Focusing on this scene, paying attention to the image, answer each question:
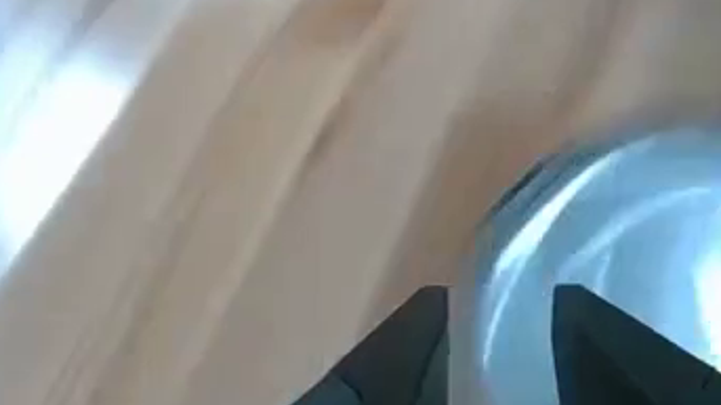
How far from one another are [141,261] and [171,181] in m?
0.030

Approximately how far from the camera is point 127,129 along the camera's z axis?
268mm

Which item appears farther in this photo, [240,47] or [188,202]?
[240,47]

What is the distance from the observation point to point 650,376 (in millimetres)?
70

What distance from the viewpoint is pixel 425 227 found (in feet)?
0.647

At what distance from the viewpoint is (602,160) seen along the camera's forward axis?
18.3cm

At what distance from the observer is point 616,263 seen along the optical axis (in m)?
0.159

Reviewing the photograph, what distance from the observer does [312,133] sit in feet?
0.762

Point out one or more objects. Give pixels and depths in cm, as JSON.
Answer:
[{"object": "tin", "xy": [707, 290], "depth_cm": 14.9}]

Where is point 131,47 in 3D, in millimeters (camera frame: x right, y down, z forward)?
(-93, -64, 294)

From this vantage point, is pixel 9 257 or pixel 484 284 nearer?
pixel 484 284

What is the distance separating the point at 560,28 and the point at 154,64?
16.1 cm

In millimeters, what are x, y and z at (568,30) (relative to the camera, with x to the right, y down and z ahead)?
(68, -56, 214)

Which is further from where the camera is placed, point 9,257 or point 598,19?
point 9,257

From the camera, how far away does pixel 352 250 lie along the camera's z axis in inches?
7.97

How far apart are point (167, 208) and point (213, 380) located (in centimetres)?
6.7

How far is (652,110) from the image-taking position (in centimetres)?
18.9

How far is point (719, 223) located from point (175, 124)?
189mm
